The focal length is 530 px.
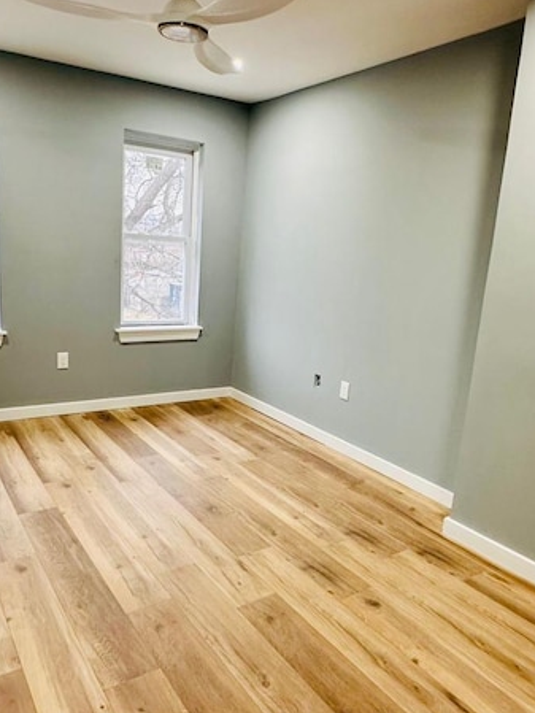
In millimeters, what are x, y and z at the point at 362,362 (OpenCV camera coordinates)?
(631, 47, 3499)

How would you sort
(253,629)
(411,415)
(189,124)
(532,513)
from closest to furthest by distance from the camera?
(253,629)
(532,513)
(411,415)
(189,124)

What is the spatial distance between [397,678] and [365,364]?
80.6 inches

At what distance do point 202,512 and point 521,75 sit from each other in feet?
8.09

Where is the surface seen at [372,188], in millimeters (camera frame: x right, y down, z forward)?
(668, -1069, 3390)

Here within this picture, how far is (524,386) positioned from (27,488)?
2.52 meters

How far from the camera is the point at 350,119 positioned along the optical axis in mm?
3521

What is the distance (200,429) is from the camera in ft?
12.9

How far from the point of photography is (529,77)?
2.23 metres

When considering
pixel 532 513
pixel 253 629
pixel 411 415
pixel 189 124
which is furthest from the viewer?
pixel 189 124

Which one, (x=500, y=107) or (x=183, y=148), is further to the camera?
(x=183, y=148)

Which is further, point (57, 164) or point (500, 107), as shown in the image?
point (57, 164)

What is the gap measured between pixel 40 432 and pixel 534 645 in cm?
311

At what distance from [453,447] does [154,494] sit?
1.68m

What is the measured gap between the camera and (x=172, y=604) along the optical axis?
1.97 m

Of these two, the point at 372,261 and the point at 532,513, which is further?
the point at 372,261

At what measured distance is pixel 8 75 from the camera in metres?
3.46

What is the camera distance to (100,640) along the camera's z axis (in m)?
1.76

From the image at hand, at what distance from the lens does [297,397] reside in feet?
13.4

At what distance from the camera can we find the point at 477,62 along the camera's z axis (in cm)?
276

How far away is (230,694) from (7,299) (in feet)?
10.1

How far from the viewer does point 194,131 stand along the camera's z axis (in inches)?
165

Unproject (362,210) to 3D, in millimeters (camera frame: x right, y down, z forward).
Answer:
(620, -947, 3460)
